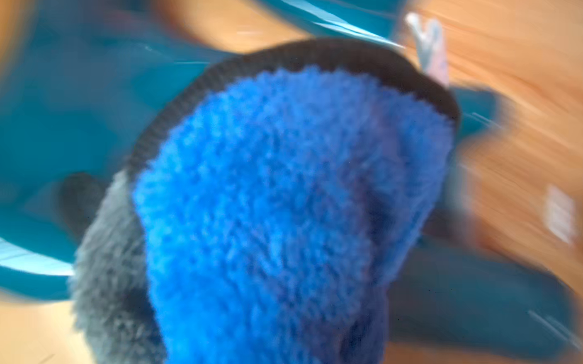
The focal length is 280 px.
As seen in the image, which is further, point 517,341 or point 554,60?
point 554,60

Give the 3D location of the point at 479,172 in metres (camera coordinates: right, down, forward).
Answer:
(0.121, -0.006, 0.199)

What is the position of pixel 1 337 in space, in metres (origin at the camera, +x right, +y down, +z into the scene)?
(-0.200, 0.100, 0.170)

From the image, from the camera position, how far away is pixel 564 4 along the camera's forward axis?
0.240 m

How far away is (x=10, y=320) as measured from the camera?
0.174m

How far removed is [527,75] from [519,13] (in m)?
0.055

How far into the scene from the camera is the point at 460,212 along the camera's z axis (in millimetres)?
191

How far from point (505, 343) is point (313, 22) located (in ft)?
0.767

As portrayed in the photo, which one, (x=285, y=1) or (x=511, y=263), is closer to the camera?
(x=511, y=263)

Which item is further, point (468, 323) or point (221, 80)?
point (468, 323)

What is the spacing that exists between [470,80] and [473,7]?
6.7cm

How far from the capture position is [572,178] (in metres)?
0.198

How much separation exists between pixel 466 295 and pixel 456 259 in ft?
0.059

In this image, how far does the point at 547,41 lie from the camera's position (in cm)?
23.0

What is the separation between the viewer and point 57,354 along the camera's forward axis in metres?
0.168

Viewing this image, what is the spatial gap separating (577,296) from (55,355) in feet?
1.035

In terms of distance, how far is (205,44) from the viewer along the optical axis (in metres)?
0.221

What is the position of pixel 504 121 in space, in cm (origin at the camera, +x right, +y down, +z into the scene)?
(14.4, -3.9, 21.1)

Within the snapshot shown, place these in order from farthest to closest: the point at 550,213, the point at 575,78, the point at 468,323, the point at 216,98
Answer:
the point at 575,78 > the point at 550,213 > the point at 468,323 > the point at 216,98

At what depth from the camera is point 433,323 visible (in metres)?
0.162

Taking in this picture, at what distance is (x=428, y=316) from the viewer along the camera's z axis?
163 millimetres

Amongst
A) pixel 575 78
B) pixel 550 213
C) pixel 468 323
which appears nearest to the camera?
pixel 468 323

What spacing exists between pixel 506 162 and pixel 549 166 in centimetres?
2.4
